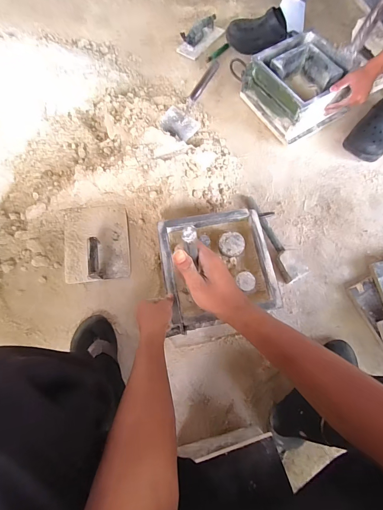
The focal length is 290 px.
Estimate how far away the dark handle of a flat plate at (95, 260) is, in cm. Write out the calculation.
Opposite edges: (92, 236), (95, 278)
Physical size across the line of sight ≈ 10.6 cm
Size in the image = sqrt((95 - 92)^2 + (278 - 236)^2) = 42 px
Depth = focal length * physical size / size in the image = 290 * 10.6 / 42 = 73.2 cm
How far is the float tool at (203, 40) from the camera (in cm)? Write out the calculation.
Opposite edges: (177, 52), (216, 16)
Physical size across the line of sight ≈ 18.7 cm
Size in the image = sqrt((216 - 177)^2 + (52 - 16)^2) = 53 px
Depth = focal length * physical size / size in the image = 290 * 18.7 / 53 = 102.3 cm
